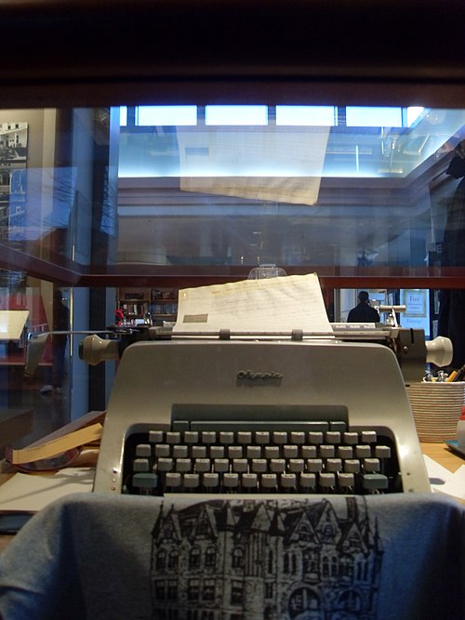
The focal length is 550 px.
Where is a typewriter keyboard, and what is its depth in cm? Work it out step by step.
Position in the image: (262, 460)
Endpoints: (126, 463), (396, 460)
Size in the image = sqrt((396 - 126)^2 + (463 - 460)^2) = 270 px
Actual size: about 28.8 cm
Distance = focal length * actual size / size in the image = 550 * 28.8 / 270 = 58.7 cm
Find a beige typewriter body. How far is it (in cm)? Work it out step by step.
Position in the image: (259, 394)
Endpoints: (111, 394), (406, 397)
Size in the image = sqrt((406 - 111)^2 + (397 - 394)^2) = 295 px
Actual size: about 33.7 cm
Distance = focal length * actual size / size in the image = 550 * 33.7 / 295 = 62.8 cm
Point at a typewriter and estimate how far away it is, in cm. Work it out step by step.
Position in the image: (262, 417)
Endpoints: (106, 420), (410, 412)
Size in the image = sqrt((410 - 106)^2 + (420 - 412)^2) = 304 px
Actual size: about 34.1 cm
Distance = focal length * actual size / size in the image = 550 * 34.1 / 304 = 61.7 cm
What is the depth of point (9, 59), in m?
0.450
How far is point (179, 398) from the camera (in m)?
0.625
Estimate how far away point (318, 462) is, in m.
0.576
